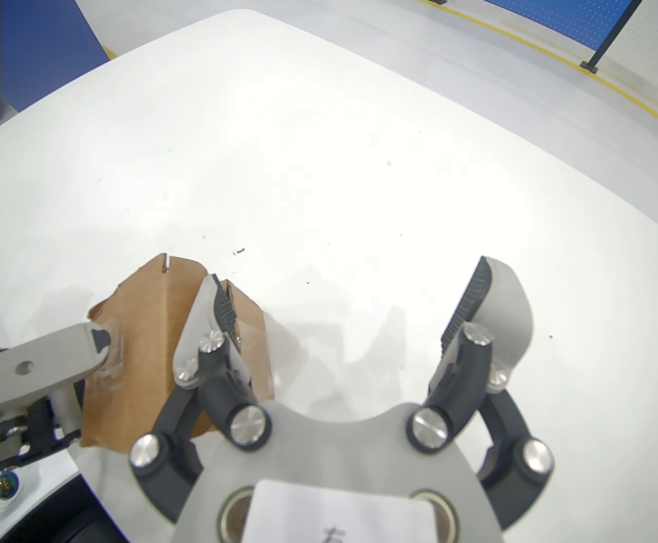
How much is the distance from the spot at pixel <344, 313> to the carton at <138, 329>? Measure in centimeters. They're about 15.8 cm apart.
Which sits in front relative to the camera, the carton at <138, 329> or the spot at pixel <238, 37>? The carton at <138, 329>, I think.
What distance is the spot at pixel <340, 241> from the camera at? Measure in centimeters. Approximately 26.0 cm.
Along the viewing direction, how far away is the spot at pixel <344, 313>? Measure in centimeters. It's 22.7 cm away.
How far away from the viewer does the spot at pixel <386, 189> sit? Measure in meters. I'd say 0.296 m.
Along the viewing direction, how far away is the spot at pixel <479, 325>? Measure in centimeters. The spot at pixel <479, 325> sits about 7.7 cm away.
